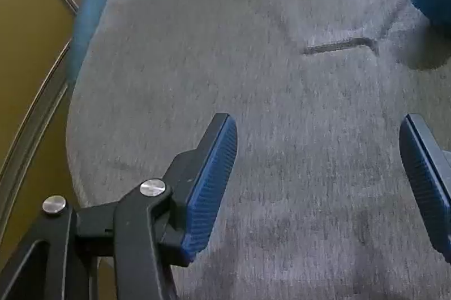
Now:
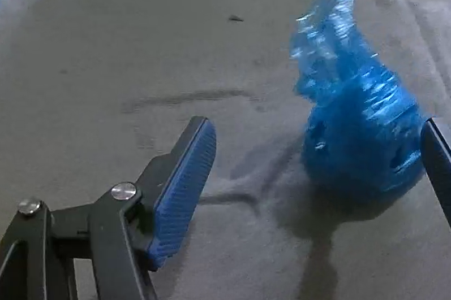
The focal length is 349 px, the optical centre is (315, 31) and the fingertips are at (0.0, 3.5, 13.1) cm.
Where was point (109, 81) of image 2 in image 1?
out of view
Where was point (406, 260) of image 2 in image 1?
out of view
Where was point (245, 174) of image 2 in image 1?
[363, 24]
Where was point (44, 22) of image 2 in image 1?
out of view
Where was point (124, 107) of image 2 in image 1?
out of view
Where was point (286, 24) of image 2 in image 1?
out of view
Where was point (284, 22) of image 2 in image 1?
out of view
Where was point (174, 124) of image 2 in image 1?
[295, 2]
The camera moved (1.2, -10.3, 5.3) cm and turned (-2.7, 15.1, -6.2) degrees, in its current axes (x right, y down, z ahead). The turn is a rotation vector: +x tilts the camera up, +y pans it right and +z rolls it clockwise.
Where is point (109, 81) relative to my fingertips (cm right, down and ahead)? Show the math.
In image 1: out of view, so can't triangulate
Depth ≈ 21.4 cm
Right of the camera ≈ -14.6 cm
Down from the camera ≈ 3.5 cm
Offset = (right, down, depth) - fingertips = (-14.6, 3.5, 21.4) - (0.0, 3.5, 13.1) = (-14.6, 0.0, 8.3) cm
If I closed now, would that point be between the fingertips? no
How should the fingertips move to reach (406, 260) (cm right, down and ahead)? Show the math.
In image 1: out of view, so can't triangulate
Depth ≈ 17.4 cm
Right of the camera ≈ 5.6 cm
Down from the camera ≈ 14.0 cm
Offset = (right, down, depth) - fingertips = (5.6, 14.0, 17.4) - (0.0, 3.5, 13.1) = (5.6, 10.5, 4.3) cm
If I closed now, would that point be between the fingertips? no
